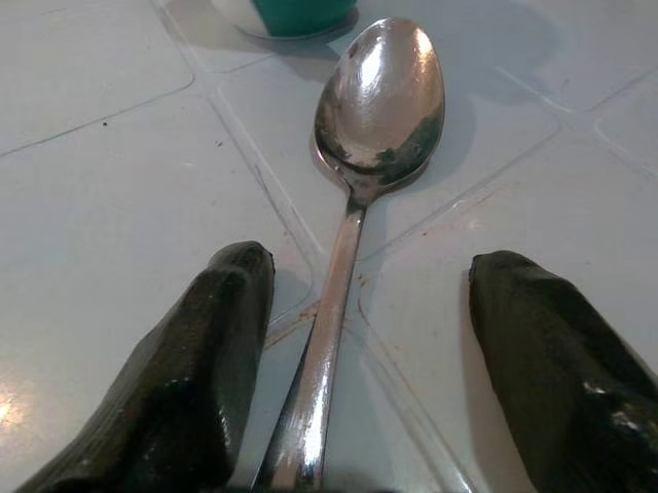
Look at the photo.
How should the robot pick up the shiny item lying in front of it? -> Grip it firmly by the handle.
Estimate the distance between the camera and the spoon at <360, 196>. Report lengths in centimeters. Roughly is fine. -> 12
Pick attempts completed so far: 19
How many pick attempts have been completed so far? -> 19 pick attempts have been completed so far.
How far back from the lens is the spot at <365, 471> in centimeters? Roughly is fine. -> 8
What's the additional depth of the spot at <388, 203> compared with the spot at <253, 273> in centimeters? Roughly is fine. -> 3
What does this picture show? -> A metal spoon lies on a white surface marked with lines, between two dark gripper fingers, with part of a green and white object at the top.
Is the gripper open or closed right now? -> It is open.
